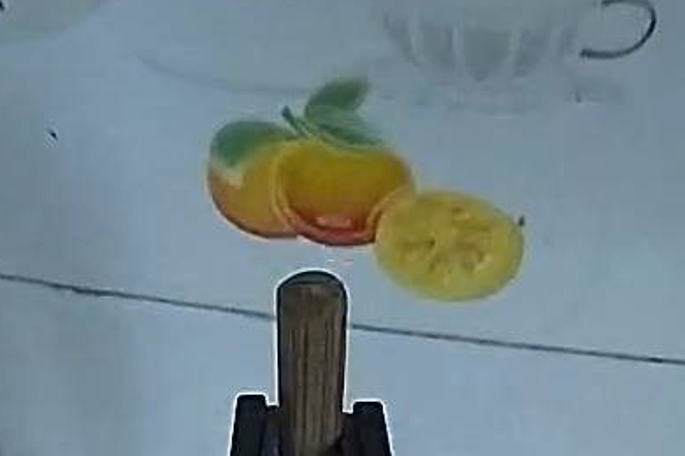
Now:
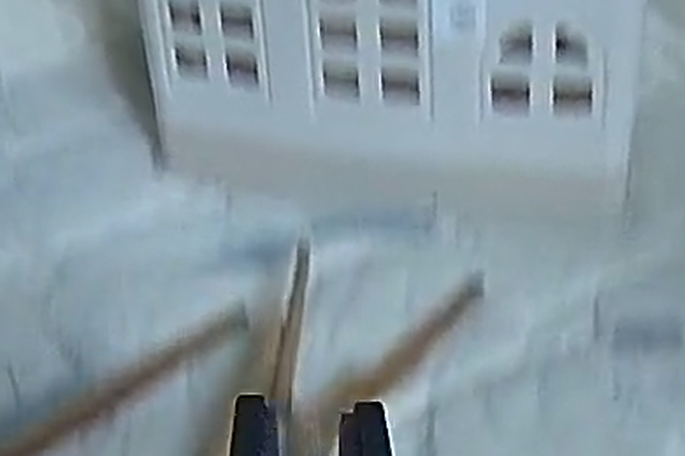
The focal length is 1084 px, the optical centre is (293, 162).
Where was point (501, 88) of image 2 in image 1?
out of view
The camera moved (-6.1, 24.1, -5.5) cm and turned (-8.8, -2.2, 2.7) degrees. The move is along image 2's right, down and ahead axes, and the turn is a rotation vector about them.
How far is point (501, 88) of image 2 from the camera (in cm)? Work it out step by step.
Match in image 1: out of view, so can't triangulate
Depth ≈ 37.6 cm
